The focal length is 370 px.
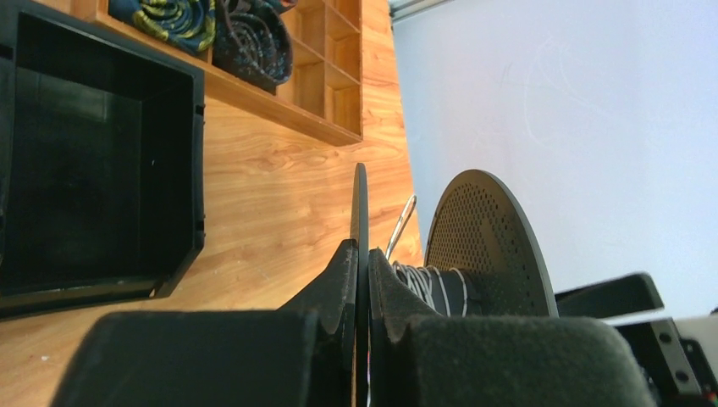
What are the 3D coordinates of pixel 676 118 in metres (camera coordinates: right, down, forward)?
(0.525, -0.150, 0.608)

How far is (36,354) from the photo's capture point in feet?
0.813

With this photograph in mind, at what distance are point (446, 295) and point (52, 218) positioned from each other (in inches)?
11.00

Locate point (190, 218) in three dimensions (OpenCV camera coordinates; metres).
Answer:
(-0.131, 0.008, 0.272)

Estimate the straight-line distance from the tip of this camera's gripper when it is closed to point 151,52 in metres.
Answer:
0.224

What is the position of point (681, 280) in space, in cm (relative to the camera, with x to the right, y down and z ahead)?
(55.2, 12.8, 63.1)

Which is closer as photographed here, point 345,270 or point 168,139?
point 345,270

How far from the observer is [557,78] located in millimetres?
693

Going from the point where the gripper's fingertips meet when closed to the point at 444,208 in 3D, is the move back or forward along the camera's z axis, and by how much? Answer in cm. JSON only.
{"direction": "forward", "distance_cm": 8.4}

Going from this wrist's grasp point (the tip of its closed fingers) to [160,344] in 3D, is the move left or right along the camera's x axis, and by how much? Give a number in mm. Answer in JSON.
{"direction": "left", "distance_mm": 17}

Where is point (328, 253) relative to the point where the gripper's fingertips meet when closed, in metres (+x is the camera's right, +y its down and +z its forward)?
(-0.053, 0.049, 0.378)

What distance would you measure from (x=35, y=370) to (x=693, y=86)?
895mm

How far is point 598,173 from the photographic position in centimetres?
67.7

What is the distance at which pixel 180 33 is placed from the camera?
311 millimetres

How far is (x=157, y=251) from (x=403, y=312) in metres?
0.275

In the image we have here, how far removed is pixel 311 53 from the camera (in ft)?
1.519

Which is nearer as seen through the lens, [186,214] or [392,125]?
[186,214]

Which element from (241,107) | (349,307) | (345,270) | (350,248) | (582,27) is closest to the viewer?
(349,307)

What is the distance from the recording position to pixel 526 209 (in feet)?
2.465

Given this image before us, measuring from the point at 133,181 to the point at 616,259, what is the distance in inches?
30.47

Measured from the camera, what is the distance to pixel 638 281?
0.664 feet

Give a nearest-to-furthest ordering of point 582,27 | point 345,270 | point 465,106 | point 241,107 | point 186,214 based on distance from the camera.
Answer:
point 345,270
point 186,214
point 241,107
point 582,27
point 465,106

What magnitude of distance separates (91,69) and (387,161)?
0.505m

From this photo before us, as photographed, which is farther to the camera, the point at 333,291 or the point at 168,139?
the point at 168,139

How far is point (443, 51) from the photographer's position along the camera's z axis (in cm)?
79.9

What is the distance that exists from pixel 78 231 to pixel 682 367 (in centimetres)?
40.4

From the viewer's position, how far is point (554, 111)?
27.66 inches
